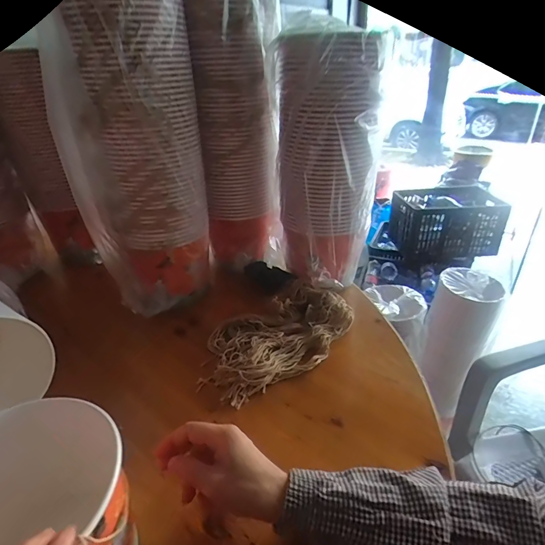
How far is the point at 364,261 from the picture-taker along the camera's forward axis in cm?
189.0

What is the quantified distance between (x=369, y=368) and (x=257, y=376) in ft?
0.535

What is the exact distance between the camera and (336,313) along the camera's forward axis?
60.1 cm

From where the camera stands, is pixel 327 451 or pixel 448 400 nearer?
pixel 327 451

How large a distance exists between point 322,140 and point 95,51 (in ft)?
1.047

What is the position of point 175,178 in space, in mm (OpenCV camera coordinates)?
(-145, -140, 549)

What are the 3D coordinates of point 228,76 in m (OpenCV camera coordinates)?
(-0.067, -0.302, 0.565)

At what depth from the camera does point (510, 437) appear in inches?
31.72

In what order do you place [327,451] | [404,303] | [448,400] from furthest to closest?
[448,400] → [404,303] → [327,451]

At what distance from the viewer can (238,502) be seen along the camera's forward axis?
0.316 m

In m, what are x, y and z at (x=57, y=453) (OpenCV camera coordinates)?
(-0.210, 0.177, 0.359)

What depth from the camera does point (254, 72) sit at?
22.81 inches

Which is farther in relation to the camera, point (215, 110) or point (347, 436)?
point (215, 110)

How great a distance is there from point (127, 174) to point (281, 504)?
1.554 ft

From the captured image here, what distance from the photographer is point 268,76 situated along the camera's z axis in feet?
1.856

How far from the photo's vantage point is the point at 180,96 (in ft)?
1.734

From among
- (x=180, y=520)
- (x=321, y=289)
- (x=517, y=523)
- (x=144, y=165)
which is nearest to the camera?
(x=517, y=523)

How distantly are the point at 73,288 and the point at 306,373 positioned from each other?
0.639 metres

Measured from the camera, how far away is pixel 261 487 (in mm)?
318

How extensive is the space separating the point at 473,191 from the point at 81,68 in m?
1.816

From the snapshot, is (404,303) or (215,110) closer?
(215,110)

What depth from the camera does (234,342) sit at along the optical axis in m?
0.576

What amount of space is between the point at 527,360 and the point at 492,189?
2110 mm
